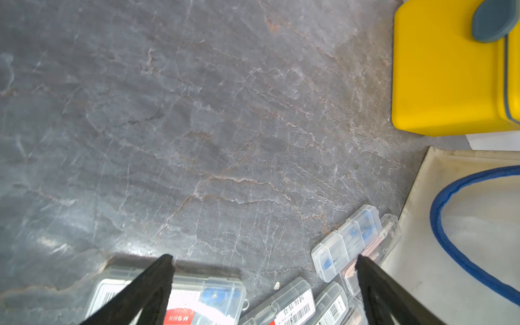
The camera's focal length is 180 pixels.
Question: you're the gripper. is the red-labelled case at (x=197, y=306) less than 7 centimetres from your fingertips?
A: Yes
B: No
Answer: B

Question: Which direction along each gripper axis, and how far, to get the fingertips on the yellow lidded box at (x=444, y=70)?
A: 24.5 centimetres to the right, 7.9 centimetres up, 20.9 centimetres forward
B: 24.5 centimetres to the left, 7.9 centimetres down, 20.9 centimetres forward
C: 24.5 centimetres to the right, 7.9 centimetres down, 20.9 centimetres forward
D: 24.5 centimetres to the left, 7.9 centimetres up, 20.9 centimetres forward
Answer: A

